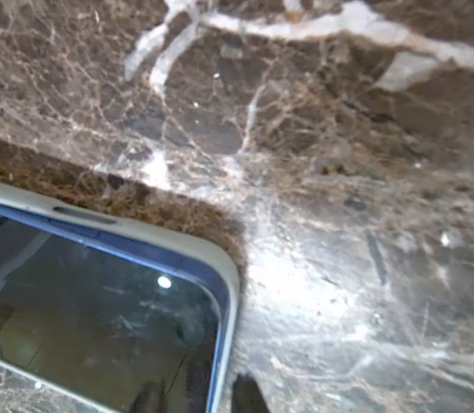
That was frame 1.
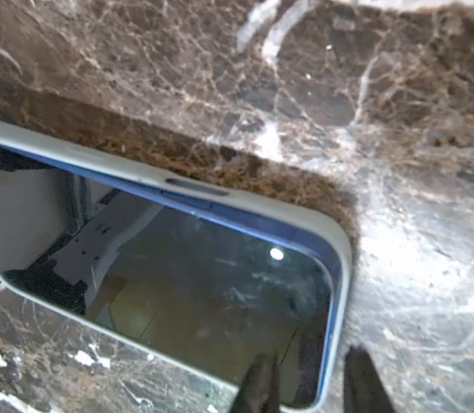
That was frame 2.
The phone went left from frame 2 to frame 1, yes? yes
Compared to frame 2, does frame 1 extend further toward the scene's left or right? right
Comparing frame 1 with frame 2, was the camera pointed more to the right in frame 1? yes
